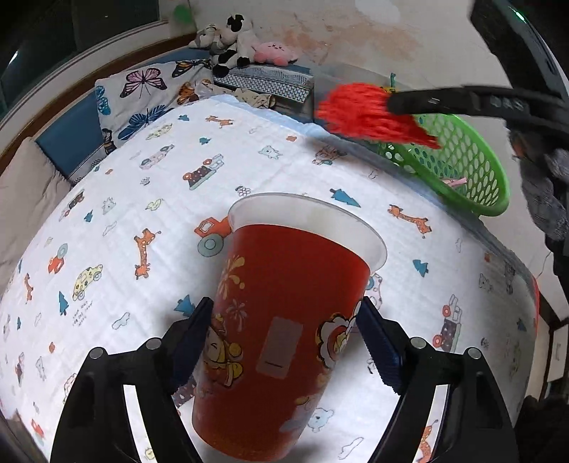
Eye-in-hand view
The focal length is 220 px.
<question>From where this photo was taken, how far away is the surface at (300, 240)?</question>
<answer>That's 8.5 cm.</answer>
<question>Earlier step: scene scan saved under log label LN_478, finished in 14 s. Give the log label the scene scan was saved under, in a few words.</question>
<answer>LN_478</answer>
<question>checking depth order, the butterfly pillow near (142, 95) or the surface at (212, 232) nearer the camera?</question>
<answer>That would be the surface at (212, 232).</answer>
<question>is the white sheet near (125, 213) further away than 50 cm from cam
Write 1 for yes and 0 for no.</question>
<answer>0</answer>
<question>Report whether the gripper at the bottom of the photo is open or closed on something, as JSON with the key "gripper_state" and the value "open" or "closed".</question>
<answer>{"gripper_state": "closed"}</answer>
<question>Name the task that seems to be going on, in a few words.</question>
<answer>Sorting items into a basket</answer>
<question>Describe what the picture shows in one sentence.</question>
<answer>A black gripper holds a red container with a white rim above a patterned white sheet, while another robot arm holds a red item by a green basket, with pillows and stuffed toys in the background.</answer>
